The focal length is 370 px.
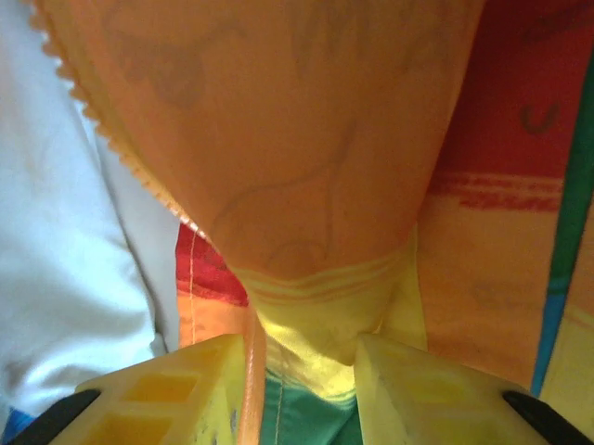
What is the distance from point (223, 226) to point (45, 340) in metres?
0.116

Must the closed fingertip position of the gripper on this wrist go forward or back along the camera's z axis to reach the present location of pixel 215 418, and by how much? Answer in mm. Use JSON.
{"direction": "back", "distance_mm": 27}

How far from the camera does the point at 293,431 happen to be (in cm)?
12.1

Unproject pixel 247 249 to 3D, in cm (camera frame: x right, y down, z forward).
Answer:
(-0.9, 0.5, 6.7)

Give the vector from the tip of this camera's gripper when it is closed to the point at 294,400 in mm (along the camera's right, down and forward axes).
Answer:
(-2, 24, 23)

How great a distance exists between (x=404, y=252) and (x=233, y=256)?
0.111ft

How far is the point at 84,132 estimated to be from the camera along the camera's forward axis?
0.358 feet

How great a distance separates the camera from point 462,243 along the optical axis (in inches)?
2.67

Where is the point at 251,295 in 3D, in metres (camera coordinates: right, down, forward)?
(-0.009, 0.015, 0.076)

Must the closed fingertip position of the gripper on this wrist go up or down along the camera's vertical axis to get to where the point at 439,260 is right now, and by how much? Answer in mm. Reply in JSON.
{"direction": "up", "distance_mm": 26}

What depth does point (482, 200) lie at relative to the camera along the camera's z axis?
63 mm

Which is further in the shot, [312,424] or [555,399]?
[312,424]

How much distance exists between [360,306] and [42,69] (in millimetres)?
104

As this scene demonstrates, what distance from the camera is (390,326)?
88 mm

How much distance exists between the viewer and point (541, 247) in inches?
2.47

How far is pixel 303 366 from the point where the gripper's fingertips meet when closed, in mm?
7

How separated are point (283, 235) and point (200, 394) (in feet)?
0.103

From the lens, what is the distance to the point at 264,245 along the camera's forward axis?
6.6 centimetres

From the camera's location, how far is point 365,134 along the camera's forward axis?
5.5 cm

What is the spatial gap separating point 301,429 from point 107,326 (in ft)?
0.269

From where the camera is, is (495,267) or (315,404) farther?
(315,404)

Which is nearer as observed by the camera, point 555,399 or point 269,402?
point 555,399

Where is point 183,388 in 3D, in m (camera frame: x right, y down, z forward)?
(-0.022, 0.033, 0.072)

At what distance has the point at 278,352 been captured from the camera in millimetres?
109
